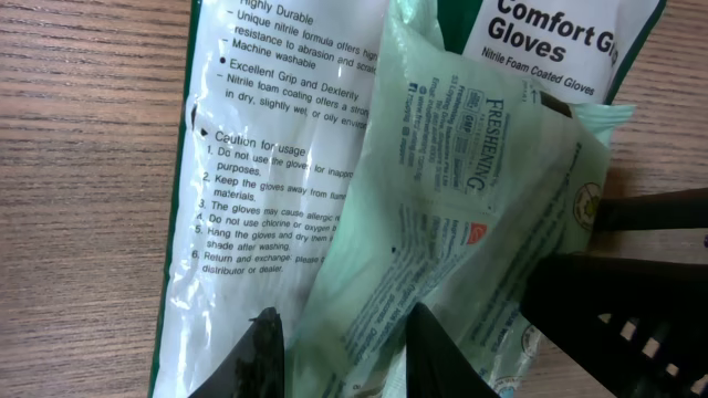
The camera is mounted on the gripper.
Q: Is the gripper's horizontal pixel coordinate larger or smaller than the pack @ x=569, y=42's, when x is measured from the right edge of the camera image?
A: larger
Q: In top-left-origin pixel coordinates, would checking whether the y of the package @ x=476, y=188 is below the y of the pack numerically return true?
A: no
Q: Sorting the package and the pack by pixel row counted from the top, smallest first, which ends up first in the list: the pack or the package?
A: the pack
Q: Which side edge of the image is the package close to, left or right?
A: right
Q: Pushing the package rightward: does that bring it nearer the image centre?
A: no
